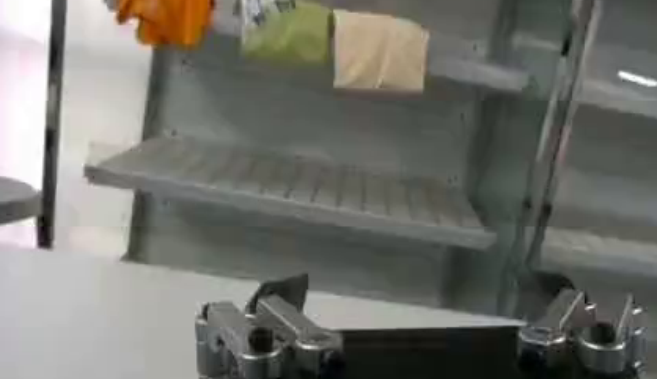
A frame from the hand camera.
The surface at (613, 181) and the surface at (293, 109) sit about 3.1 feet from each other.
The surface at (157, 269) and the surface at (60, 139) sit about 1.9 feet from each other.
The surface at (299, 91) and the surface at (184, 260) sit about 1.9 feet from each other.
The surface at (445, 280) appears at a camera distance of 4.9 feet.
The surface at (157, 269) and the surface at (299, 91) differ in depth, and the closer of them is the surface at (157, 269).
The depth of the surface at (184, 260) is 5.1 feet.
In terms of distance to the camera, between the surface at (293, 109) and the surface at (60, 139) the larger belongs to the surface at (293, 109).
